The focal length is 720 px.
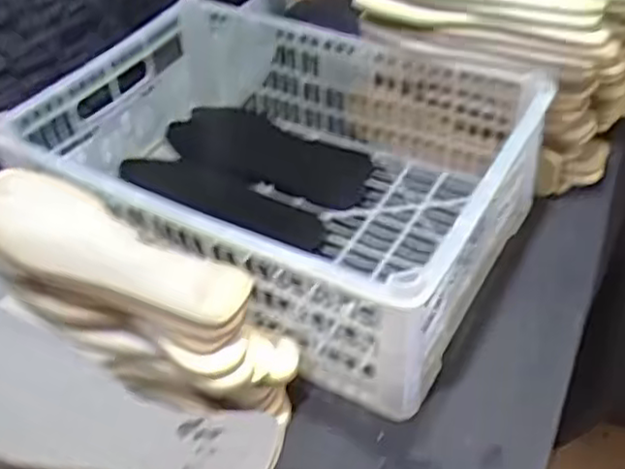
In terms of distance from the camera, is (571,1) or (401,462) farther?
(571,1)

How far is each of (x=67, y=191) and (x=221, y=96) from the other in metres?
0.335

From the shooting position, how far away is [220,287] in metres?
0.518

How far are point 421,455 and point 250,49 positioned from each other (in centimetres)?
49.5

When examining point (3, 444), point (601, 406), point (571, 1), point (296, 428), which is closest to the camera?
point (3, 444)

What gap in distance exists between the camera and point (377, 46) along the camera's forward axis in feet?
2.440

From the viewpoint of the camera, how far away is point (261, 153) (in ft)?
2.789

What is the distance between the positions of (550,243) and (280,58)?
0.359 metres

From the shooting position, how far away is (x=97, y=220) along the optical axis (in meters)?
0.552

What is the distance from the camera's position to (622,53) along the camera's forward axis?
0.736 m

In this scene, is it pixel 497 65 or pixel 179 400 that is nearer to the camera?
pixel 179 400

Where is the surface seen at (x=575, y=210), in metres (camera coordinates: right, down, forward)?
(0.274, -0.025, 0.752)

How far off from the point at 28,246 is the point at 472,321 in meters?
0.380

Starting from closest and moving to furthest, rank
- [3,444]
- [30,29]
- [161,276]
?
[3,444] < [161,276] < [30,29]

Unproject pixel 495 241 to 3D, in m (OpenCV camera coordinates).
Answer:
(0.178, 0.007, 0.698)

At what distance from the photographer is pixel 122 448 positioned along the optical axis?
17.46 inches

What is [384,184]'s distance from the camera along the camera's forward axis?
0.775 meters

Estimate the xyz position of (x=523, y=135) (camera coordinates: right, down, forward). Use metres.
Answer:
(0.181, -0.085, 0.618)

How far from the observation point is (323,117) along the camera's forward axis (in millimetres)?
823

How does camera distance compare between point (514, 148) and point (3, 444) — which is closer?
point (3, 444)

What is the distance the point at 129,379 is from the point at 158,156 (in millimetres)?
328

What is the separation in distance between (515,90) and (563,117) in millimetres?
53

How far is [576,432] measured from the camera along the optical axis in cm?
123.4
